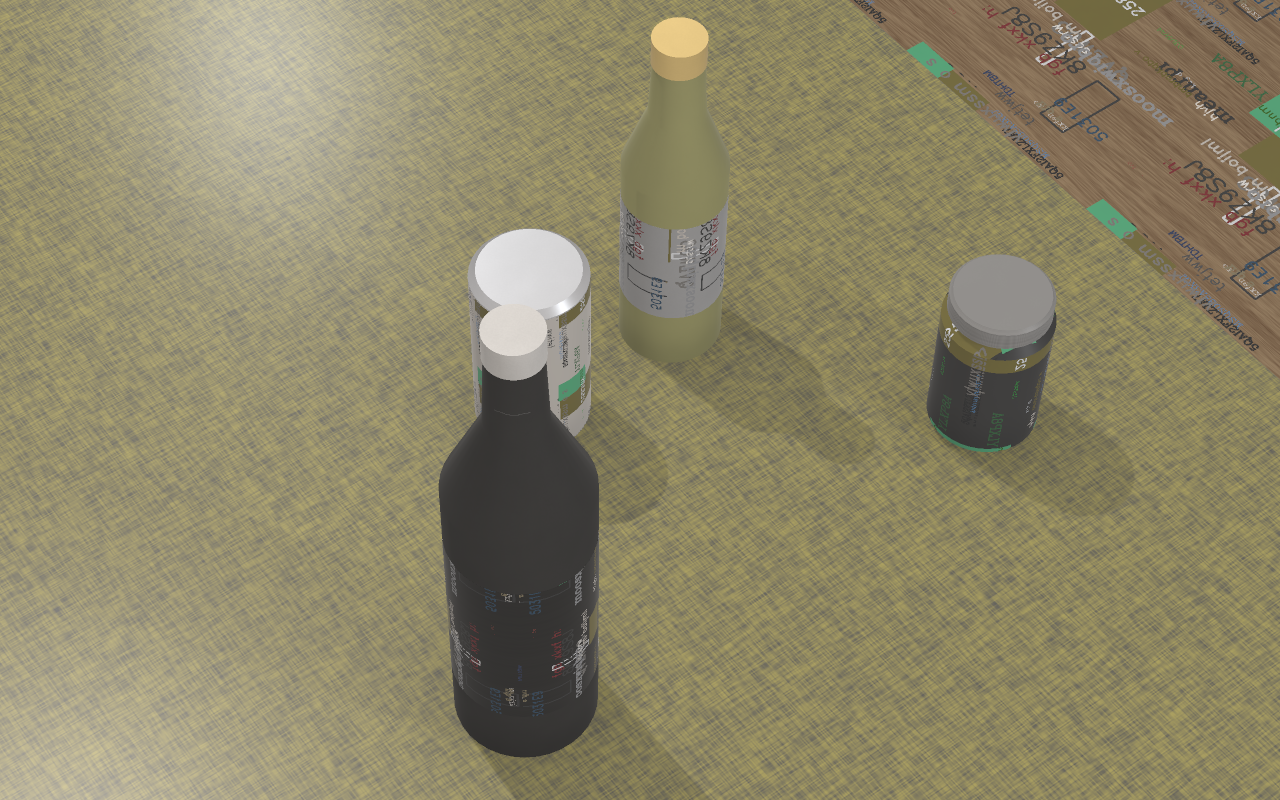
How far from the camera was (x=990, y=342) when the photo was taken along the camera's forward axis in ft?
4.775

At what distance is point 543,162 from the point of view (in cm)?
166.8

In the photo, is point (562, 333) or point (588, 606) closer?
point (588, 606)

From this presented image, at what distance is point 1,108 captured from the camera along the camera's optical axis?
66.52 inches

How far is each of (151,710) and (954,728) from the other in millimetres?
421

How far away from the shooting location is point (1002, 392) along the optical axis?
4.868 ft

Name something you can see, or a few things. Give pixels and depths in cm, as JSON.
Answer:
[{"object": "bottle", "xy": [521, 554], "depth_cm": 126.2}]

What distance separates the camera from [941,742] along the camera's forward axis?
4.641 ft

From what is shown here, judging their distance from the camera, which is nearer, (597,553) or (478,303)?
(597,553)

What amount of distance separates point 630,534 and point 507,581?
0.222m

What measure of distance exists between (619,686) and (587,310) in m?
0.203

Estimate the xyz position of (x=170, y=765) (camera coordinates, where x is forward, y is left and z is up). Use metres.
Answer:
(1.400, 0.243, -0.189)

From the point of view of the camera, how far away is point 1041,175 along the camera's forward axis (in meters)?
1.667

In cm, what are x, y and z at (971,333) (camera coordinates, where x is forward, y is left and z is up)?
(145.7, -17.8, 3.6)

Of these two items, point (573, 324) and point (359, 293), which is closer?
point (573, 324)

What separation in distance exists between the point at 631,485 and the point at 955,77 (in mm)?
1623

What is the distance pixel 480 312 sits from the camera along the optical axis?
144.8 cm

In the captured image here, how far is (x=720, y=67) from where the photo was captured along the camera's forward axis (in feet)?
5.646
